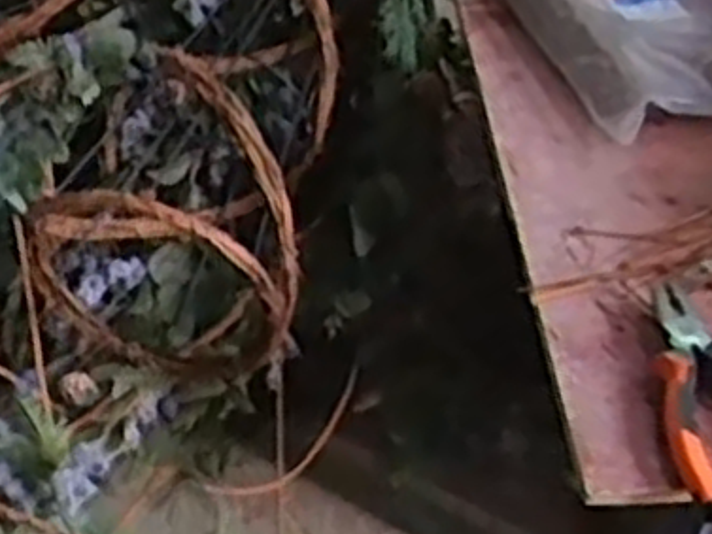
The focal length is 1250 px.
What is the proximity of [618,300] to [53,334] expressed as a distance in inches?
18.29

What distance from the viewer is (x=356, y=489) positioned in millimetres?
1200

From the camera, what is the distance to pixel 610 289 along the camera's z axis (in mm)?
788

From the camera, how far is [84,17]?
3.704 ft

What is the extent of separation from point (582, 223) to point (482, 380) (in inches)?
11.45

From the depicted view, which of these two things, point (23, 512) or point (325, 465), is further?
point (325, 465)

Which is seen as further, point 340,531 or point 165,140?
point 340,531

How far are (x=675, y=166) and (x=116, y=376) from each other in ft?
1.42

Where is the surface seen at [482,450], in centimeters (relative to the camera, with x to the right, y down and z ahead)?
(11.1, 16.1, 110.4)

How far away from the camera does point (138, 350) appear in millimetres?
942

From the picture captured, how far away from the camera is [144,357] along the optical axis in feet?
3.09

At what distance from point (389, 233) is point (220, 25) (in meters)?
0.27

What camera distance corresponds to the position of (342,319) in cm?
103.7

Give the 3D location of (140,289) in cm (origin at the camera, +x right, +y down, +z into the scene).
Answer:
(-17.5, 1.8, 100.6)

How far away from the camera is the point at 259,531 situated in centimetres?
112.2

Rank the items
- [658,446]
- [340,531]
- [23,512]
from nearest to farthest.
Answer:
[658,446], [23,512], [340,531]

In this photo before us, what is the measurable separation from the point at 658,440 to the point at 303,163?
40.7 centimetres

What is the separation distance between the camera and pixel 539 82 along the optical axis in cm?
91.3

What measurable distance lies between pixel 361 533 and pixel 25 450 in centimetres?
37.7

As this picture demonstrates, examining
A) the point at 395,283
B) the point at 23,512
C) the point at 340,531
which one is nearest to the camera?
the point at 23,512

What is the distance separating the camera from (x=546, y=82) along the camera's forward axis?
91.2 cm

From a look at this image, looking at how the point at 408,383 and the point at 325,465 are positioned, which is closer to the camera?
the point at 408,383

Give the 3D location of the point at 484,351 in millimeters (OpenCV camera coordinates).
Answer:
(111, 74, 1090)
